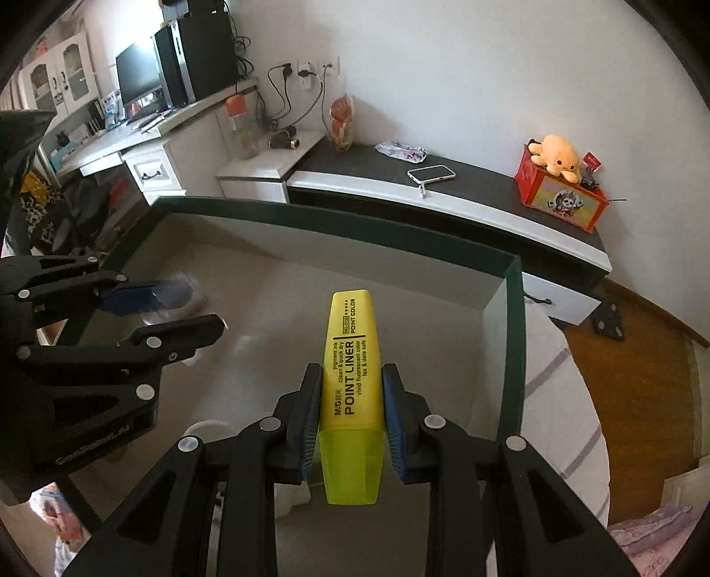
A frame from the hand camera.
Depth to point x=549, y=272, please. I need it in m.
0.745 m
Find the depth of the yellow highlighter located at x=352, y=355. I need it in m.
0.113 m
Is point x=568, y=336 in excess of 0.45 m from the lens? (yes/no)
yes
